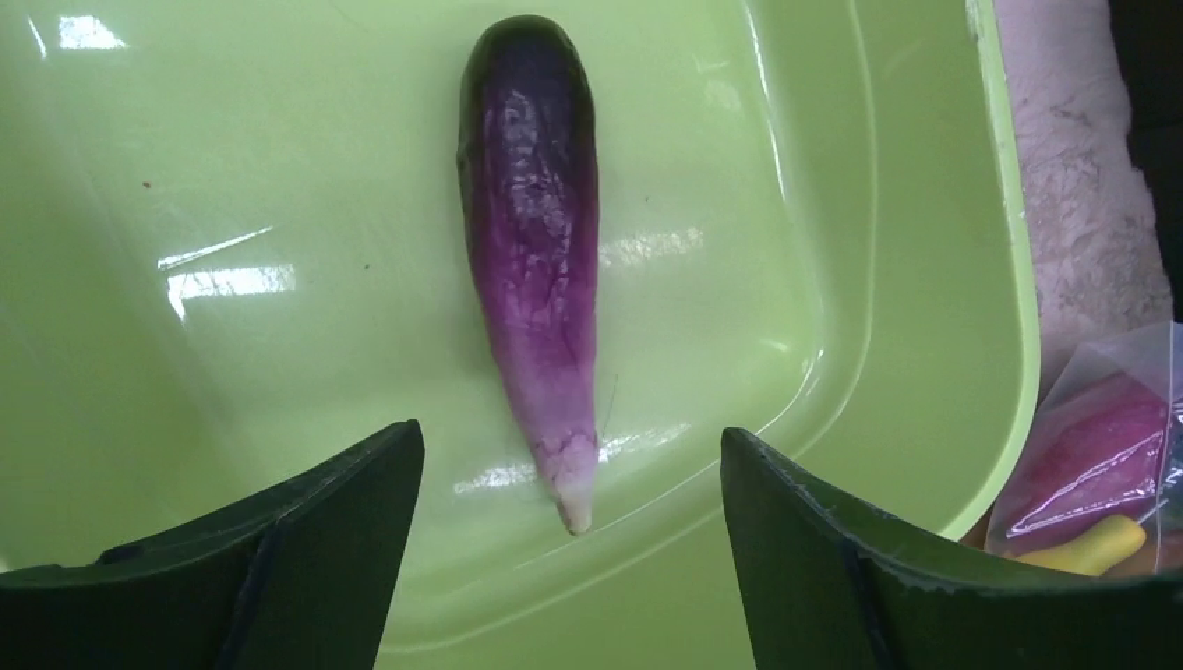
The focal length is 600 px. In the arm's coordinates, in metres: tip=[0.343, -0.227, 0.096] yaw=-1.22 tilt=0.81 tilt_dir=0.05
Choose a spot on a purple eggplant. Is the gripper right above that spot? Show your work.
Purple eggplant: at (528, 168)
Going straight down, the gripper lands at: (529, 400)
Offset right in the image: about -0.004 m
Offset up in the image: about 0.072 m
Image right, in the arm's axes = (cos(yaw), sin(yaw)) = (cos(-1.22), sin(-1.22)) = (0.344, -0.939)
Image up, in the arm's axes = (-sin(yaw), cos(yaw)) = (0.939, 0.344)
Move = offset right * image right + offset up * image up = -0.004 * (0.344, -0.939) + 0.072 * (0.939, 0.344) = (0.066, 0.029) m
New position = tip + move = (0.343, -0.227) + (0.066, 0.029) = (0.409, -0.198) m
Distance to move = sqrt(0.066^2 + 0.029^2) = 0.072 m
Lined up (within 0.02 m)? 0.072 >= 0.02, so no
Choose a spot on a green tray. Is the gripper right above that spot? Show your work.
Green tray: at (240, 314)
Going straight down, the gripper lands at: (529, 400)
Offset right in the image: about -0.090 m
Offset up in the image: about 0.028 m
Image right, in the arm's axes = (cos(yaw), sin(yaw)) = (cos(-1.22), sin(-1.22)) = (0.344, -0.939)
Image up, in the arm's axes = (-sin(yaw), cos(yaw)) = (0.939, 0.344)
Move = offset right * image right + offset up * image up = -0.090 * (0.344, -0.939) + 0.028 * (0.939, 0.344) = (-0.005, 0.094) m
New position = tip + move = (0.343, -0.227) + (-0.005, 0.094) = (0.338, -0.133) m
Distance to move = sqrt((-0.005)^2 + 0.094^2) = 0.094 m
Lined up (within 0.02 m)? 0.094 >= 0.02, so no
